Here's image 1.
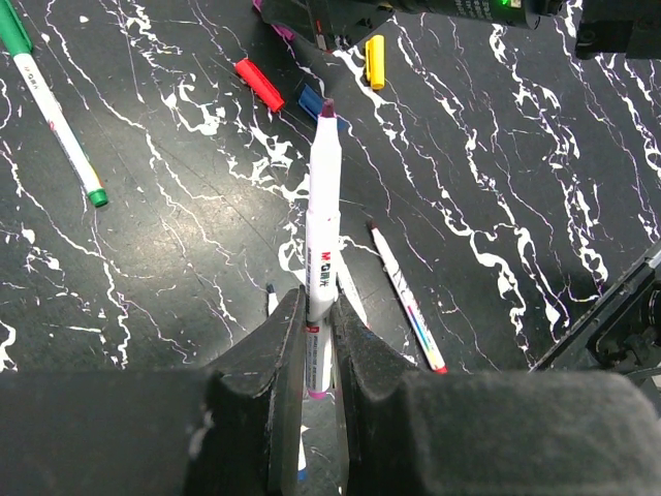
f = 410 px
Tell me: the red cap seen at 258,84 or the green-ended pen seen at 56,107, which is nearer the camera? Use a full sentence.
In the comparison between the red cap seen at 258,84 and the green-ended pen seen at 56,107, the closer to the camera is the green-ended pen.

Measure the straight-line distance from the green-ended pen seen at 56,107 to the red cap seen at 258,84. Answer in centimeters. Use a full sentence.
The actual distance between the green-ended pen seen at 56,107 and the red cap seen at 258,84 is close to 12.9 cm.

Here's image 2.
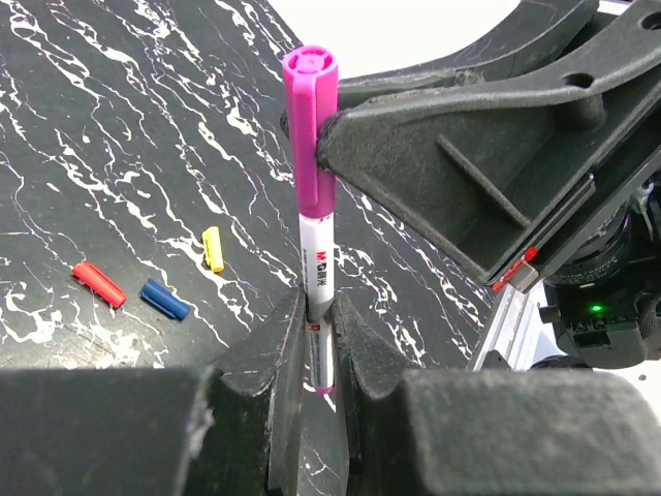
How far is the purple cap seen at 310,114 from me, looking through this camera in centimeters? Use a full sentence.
From the lens, the purple cap seen at 310,114 is about 9.1 cm away.

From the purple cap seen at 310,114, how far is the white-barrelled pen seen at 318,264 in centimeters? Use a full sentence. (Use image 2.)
Going straight from the purple cap seen at 310,114 to the white-barrelled pen seen at 318,264 covers 5.0 cm.

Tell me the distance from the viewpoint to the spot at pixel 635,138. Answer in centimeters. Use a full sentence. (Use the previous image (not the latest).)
The spot at pixel 635,138 has a depth from the camera of 43.5 cm.

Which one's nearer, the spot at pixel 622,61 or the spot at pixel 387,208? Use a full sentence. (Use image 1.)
Weighing the spot at pixel 622,61 against the spot at pixel 387,208 for camera distance, the nearer is the spot at pixel 387,208.

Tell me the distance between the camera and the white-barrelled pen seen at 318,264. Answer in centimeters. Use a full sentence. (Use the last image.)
Relative to the camera, the white-barrelled pen seen at 318,264 sits at a depth of 12.6 cm.

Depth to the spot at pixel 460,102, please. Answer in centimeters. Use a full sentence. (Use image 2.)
The range from the camera to the spot at pixel 460,102 is 10.4 cm.

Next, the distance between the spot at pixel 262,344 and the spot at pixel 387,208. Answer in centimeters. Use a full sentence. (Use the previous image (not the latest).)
The direct distance between the spot at pixel 262,344 and the spot at pixel 387,208 works out to 24.5 cm.

